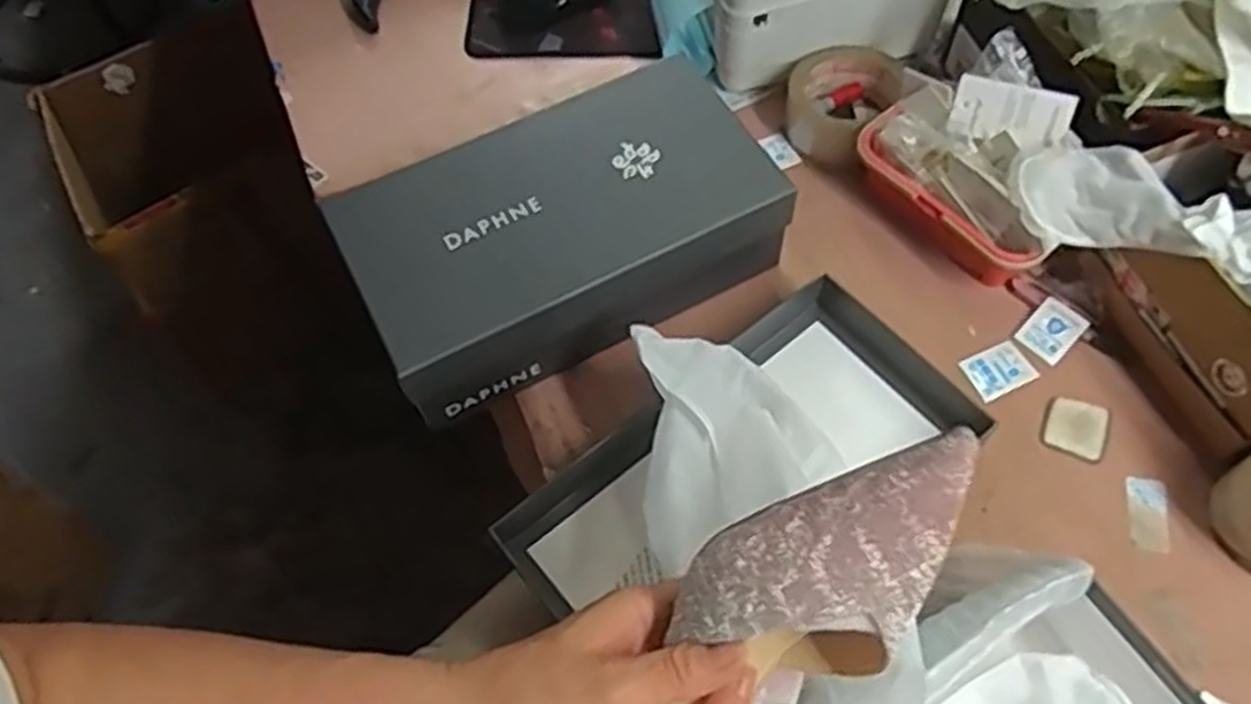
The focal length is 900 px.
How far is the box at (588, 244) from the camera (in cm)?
66.6
